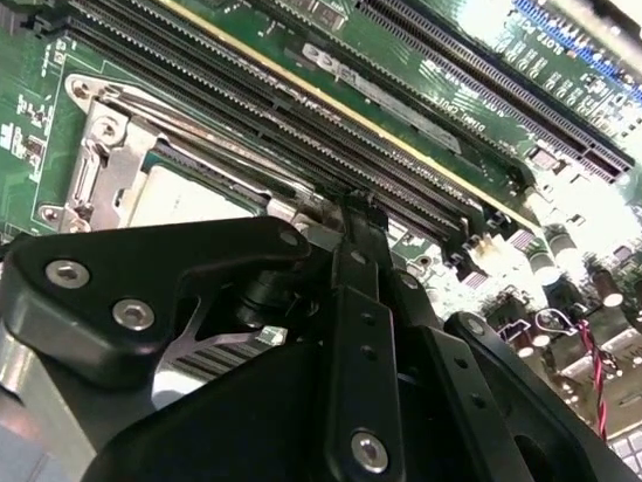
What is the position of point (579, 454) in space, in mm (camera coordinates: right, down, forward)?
(49, 40, 86)

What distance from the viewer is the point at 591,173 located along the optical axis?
14.1 cm

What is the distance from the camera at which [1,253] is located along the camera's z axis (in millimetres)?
171

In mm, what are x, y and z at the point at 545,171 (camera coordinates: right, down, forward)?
(69, -21, 142)

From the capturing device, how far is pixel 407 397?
0.089 metres

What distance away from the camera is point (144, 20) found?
12.4 centimetres

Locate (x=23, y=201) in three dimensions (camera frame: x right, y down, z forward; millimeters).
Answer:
(-110, -14, 170)

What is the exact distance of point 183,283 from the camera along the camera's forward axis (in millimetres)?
86

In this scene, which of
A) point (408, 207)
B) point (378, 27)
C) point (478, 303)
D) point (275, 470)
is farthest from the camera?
point (478, 303)

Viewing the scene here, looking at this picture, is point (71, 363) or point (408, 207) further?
point (408, 207)

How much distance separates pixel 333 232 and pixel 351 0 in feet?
0.210

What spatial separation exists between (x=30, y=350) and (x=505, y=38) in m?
0.126

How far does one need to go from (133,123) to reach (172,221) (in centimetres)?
3.5

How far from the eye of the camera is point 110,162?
0.148m

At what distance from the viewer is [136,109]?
0.140m

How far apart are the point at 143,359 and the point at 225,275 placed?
30mm

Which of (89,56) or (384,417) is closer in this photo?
(384,417)

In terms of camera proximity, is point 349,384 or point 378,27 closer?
point 349,384

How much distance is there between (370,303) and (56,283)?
59 millimetres

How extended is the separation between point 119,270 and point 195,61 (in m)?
0.074

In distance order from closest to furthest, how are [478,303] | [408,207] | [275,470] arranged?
1. [275,470]
2. [408,207]
3. [478,303]

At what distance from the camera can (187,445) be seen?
0.061m

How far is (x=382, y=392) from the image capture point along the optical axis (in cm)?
7.6
